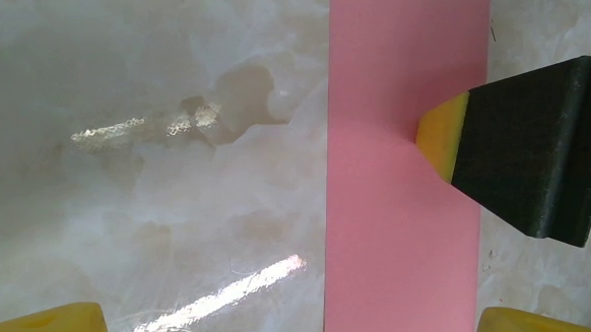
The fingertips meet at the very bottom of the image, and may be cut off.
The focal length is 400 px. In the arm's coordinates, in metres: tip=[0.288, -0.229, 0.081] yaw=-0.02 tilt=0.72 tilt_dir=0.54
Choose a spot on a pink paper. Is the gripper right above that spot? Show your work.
Pink paper: pixel (409, 23)
Going straight down, the gripper lands at: (182, 257)
Offset right in the image: about 0.119 m
Offset up in the image: about 0.103 m
Image right, in the arm's axes = (cos(yaw), sin(yaw)) = (cos(-0.02), sin(-0.02)) = (1.000, -0.020)
Image up, in the arm's axes = (-sin(yaw), cos(yaw)) = (0.020, 1.000)
Move = offset right * image right + offset up * image up = 0.119 * (1.000, -0.020) + 0.103 * (0.020, 1.000) = (0.121, 0.101) m
Goal = tip + move = (0.288, -0.229) + (0.121, 0.101) = (0.409, -0.128) m
Distance to move = sqrt(0.121^2 + 0.101^2) = 0.158 m
Lined up (within 0.02 m)? 0.158 >= 0.02, so no
